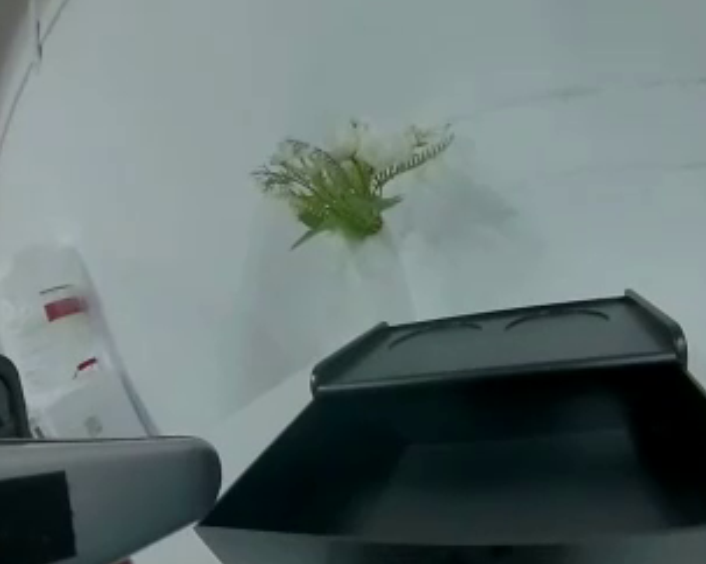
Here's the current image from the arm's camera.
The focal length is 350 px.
Q1. is the camera less than 100 mm away from point (627, 248)
Answer yes or no.
A1. no

Q2. Which lies at a shorter distance from the camera: point (679, 544) or point (138, 304)?
A2. point (679, 544)

Q3. Need to know the nearer one: point (229, 259) or point (178, 355).
A3. point (229, 259)

Q4. how far is it point (679, 544) to point (229, 259)
Measure in millimetres.
A4. ~758 mm

